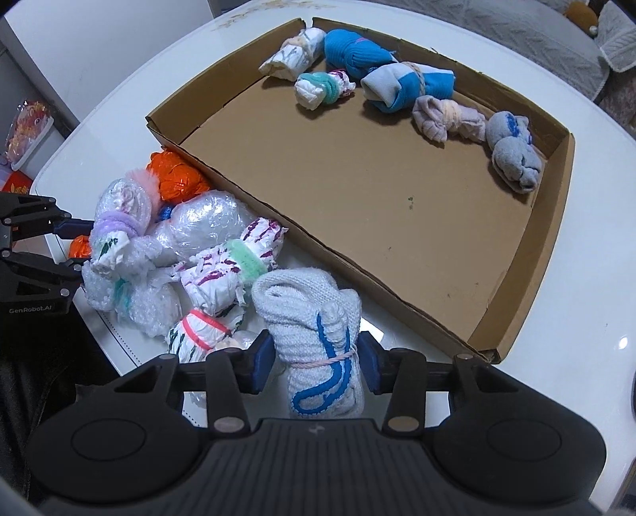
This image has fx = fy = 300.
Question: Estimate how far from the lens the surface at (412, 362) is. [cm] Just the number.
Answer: 9.0

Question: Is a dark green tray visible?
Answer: no

